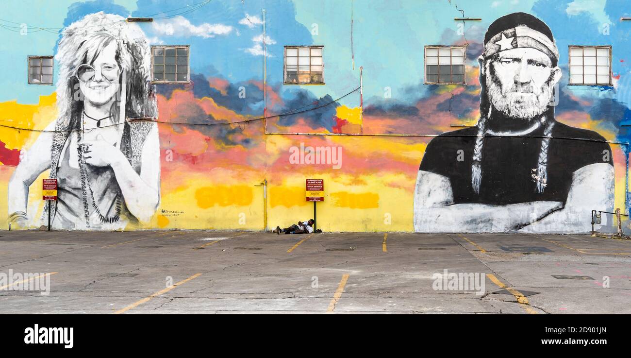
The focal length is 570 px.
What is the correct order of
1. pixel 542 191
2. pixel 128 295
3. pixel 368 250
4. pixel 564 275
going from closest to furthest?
pixel 128 295
pixel 564 275
pixel 368 250
pixel 542 191

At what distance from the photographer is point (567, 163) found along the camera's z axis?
74.2ft

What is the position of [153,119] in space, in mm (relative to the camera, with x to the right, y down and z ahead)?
(-6752, -2483, 23641)

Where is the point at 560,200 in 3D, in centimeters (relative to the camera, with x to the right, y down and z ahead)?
(971, 87, 2253)

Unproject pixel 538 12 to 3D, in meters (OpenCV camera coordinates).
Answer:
(8.94, -6.67, 22.84)

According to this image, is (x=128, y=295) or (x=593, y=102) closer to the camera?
(x=128, y=295)

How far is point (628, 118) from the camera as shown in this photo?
892 inches

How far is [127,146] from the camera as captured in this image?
23703 mm

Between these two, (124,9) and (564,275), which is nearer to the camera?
(564,275)

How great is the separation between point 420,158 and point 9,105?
692 inches

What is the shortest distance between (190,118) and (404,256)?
475 inches

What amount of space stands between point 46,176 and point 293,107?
35.7 feet

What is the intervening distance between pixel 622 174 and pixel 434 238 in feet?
27.9

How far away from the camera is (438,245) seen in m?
18.1

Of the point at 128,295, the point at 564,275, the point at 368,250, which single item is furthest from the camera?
the point at 368,250

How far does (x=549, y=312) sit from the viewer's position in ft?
26.9

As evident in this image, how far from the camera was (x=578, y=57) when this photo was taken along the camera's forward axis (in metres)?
22.9

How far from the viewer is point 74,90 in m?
24.0

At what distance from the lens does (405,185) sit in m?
22.8

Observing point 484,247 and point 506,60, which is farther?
point 506,60

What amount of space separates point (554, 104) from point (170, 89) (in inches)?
614

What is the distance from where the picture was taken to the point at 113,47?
942 inches
